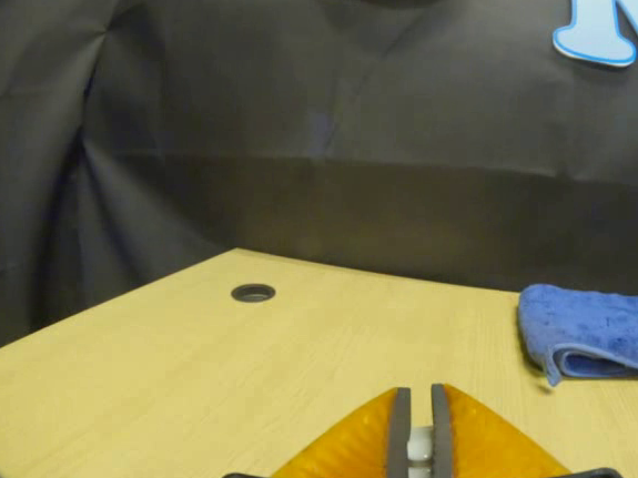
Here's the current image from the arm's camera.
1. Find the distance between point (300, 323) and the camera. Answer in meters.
0.399 m
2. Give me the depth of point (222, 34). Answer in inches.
21.9 in
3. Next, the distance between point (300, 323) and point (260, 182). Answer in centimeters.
31.6 cm
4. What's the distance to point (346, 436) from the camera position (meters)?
0.098 m
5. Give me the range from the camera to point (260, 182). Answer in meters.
0.615 m
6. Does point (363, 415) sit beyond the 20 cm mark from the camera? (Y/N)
N
